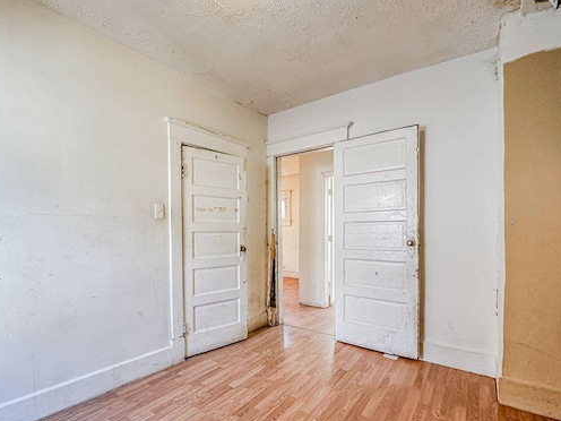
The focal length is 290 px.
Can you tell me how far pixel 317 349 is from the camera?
9.12 ft

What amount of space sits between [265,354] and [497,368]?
182 centimetres

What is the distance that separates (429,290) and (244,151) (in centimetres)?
228

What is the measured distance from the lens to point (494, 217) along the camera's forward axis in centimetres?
242

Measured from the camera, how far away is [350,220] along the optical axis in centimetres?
297

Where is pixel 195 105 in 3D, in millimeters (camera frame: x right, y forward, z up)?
(-837, 2809, 986)

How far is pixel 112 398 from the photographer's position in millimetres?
1837

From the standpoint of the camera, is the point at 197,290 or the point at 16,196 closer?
the point at 16,196

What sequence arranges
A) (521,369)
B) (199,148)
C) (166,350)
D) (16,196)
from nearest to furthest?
(16,196), (521,369), (166,350), (199,148)

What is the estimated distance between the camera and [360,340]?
284 centimetres

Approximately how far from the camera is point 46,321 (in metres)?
1.68

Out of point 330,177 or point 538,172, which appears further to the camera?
point 330,177

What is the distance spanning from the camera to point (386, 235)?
9.10 ft

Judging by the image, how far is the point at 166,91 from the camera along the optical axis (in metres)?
2.56

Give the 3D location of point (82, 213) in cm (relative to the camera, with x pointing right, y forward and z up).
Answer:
(-139, 191, -3)

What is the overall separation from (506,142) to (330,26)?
1416mm

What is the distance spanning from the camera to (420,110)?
2.79 m

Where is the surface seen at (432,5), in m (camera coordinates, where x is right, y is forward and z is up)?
(0.95, 2.05, 1.29)

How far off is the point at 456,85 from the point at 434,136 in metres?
0.42

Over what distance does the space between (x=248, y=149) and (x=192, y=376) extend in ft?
7.80

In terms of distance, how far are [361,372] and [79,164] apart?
2659 millimetres

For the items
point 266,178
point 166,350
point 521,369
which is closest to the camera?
point 521,369

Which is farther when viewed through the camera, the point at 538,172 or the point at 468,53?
the point at 468,53
